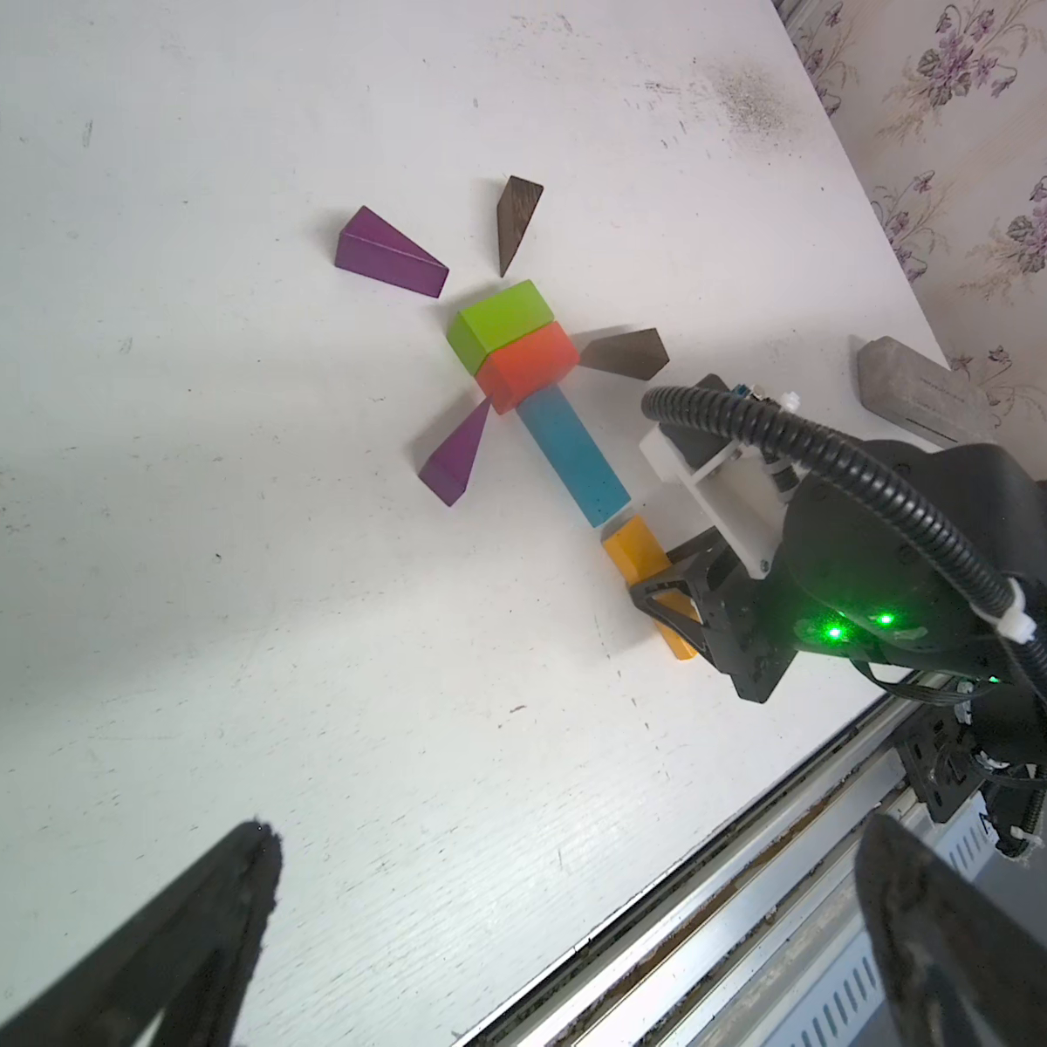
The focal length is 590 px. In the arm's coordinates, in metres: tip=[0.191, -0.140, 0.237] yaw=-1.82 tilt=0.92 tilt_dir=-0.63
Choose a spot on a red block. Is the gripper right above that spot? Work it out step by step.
Red block: at (527, 362)
Going straight down, the gripper lands at: (368, 785)
Offset right in the picture ≈ 0.066 m
Offset up in the picture ≈ 0.227 m
Picture right, in the arm's axes = (cos(yaw), sin(yaw)) = (cos(-1.82), sin(-1.82)) = (-0.247, -0.969)
Picture up, in the arm's axes = (-sin(yaw), cos(yaw)) = (0.969, -0.247)
Move = offset right · picture right + offset up · picture up = 0.066 · (-0.247, -0.969) + 0.227 · (0.969, -0.247) = (0.204, -0.120) m
Target = tip + move = (0.191, -0.140) + (0.204, -0.120) = (0.395, -0.260) m
Distance to move = √(0.204² + (-0.120)²) = 0.237 m
Lined up (within 0.02 m)? 0.237 ≥ 0.02, so no
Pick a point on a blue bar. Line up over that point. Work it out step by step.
Blue bar: at (571, 463)
Going straight down, the gripper lands at: (368, 785)
Offset right in the picture ≈ 0.105 m
Offset up in the picture ≈ 0.177 m
Picture right, in the arm's axes = (cos(yaw), sin(yaw)) = (cos(-1.82), sin(-1.82)) = (-0.247, -0.969)
Picture up, in the arm's axes = (-sin(yaw), cos(yaw)) = (0.969, -0.247)
Move = offset right · picture right + offset up · picture up = 0.105 · (-0.247, -0.969) + 0.177 · (0.969, -0.247) = (0.146, -0.145) m
Target = tip + move = (0.191, -0.140) + (0.146, -0.145) = (0.337, -0.285) m
Distance to move = √(0.146² + (-0.145)²) = 0.206 m
Lined up to begin with (within 0.02 m)? 0.206 ≥ 0.02, so no
